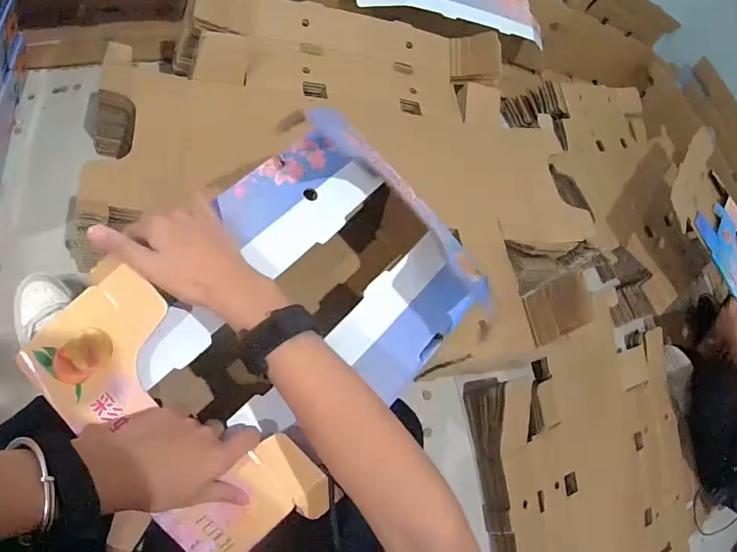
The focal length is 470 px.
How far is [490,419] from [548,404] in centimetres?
14.3

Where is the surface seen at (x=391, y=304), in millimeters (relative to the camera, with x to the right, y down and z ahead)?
(22, 28, 461)

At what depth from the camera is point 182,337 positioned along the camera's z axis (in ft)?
1.174

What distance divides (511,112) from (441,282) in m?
0.802

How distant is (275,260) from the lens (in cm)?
42.0

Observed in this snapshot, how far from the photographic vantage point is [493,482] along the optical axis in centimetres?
66.6

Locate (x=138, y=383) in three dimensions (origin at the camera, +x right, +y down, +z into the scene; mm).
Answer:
(-174, 85, 326)

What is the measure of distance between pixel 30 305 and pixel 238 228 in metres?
0.295

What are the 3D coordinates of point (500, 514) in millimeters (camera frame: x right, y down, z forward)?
(224, 357, 645)

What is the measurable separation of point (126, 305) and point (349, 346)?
20.5 cm

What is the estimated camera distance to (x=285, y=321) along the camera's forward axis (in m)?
0.317

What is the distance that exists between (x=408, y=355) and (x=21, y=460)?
1.164ft

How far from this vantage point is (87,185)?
47.2 centimetres

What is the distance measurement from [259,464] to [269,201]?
23.9 centimetres

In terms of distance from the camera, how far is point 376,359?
17.81 inches

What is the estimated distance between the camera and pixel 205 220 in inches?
14.56

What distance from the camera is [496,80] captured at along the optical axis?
808 millimetres

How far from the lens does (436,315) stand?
47.9 cm
